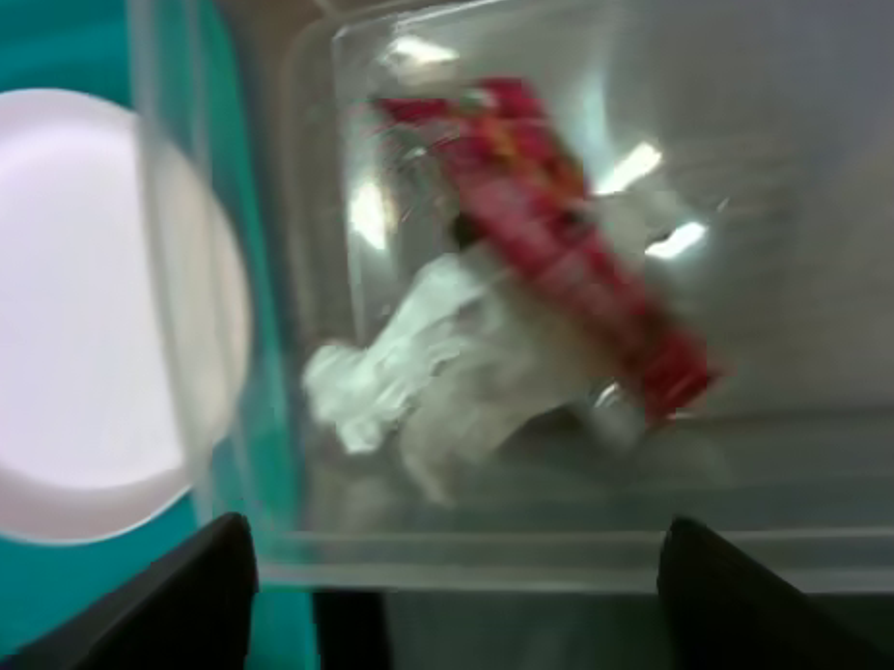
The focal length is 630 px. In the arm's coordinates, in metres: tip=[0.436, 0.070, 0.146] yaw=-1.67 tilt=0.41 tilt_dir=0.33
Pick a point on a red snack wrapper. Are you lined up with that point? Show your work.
Red snack wrapper: at (557, 236)
Spot straight below the gripper: (509, 422)
Offset right in the picture ~ 0.014 m
Offset up in the picture ~ 0.053 m
Picture right, in the arm's axes = (cos(yaw), sin(yaw)) = (cos(-1.67), sin(-1.67)) = (-0.099, -0.995)
Picture up, in the arm's axes = (-sin(yaw), cos(yaw)) = (0.995, -0.099)
Move = offset right * picture right + offset up * picture up = 0.014 * (-0.099, -0.995) + 0.053 * (0.995, -0.099) = (0.051, -0.019) m
New position = tip + move = (0.436, 0.070) + (0.051, -0.019) = (0.487, 0.051) m
Length of the move = sqrt(0.051**2 + (-0.019)**2) = 0.054 m
Lined up (within 0.02 m)? 0.054 >= 0.02, so no
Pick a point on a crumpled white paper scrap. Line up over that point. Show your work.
Crumpled white paper scrap: at (423, 389)
Spot straight below the gripper: (509, 422)
Offset right in the picture ~ -0.025 m
Offset up in the picture ~ 0.009 m
Picture right, in the arm's axes = (cos(yaw), sin(yaw)) = (cos(-1.67), sin(-1.67)) = (-0.099, -0.995)
Picture up, in the arm's axes = (-sin(yaw), cos(yaw)) = (0.995, -0.099)
Move = offset right * picture right + offset up * picture up = -0.025 * (-0.099, -0.995) + 0.009 * (0.995, -0.099) = (0.011, 0.024) m
New position = tip + move = (0.436, 0.070) + (0.011, 0.024) = (0.447, 0.094) m
Length of the move = sqrt(0.011**2 + 0.024**2) = 0.026 m
Lined up already (within 0.02 m)? 0.026 >= 0.02, so no
